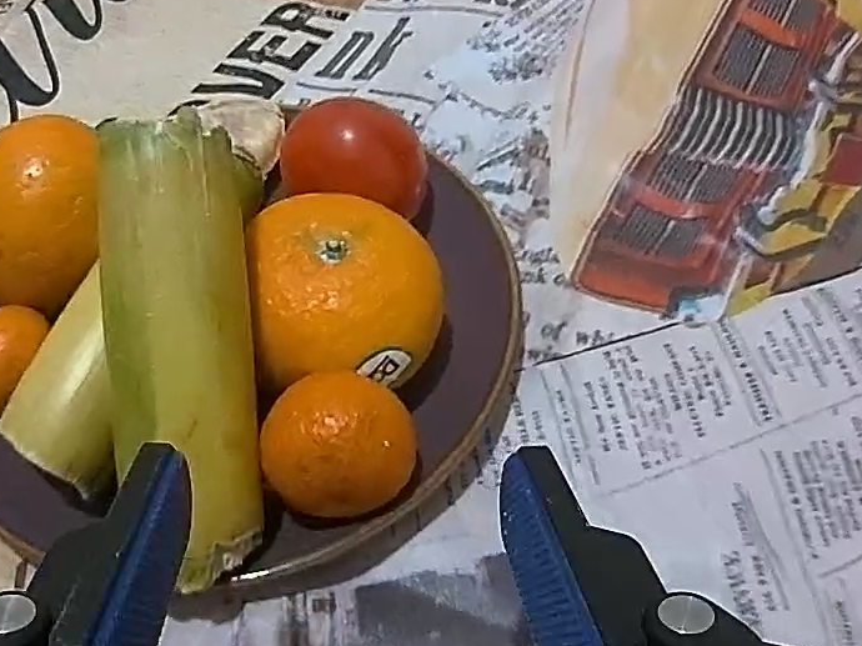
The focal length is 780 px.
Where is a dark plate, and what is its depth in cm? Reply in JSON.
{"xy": [481, 251], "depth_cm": 24.4}
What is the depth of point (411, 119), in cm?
32.0
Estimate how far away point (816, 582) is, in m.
0.169
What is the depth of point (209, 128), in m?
0.185
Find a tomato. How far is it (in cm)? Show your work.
Location: (354, 158)
Endpoints: (284, 139), (426, 167)
Span in the image = √((426 − 284)² + (167 − 139)²) = 145 px
Physical span ≈ 4.7 cm
Distance = focal length × physical span ÷ span in the image = 780 × 4.7 ÷ 145 = 25.3 cm
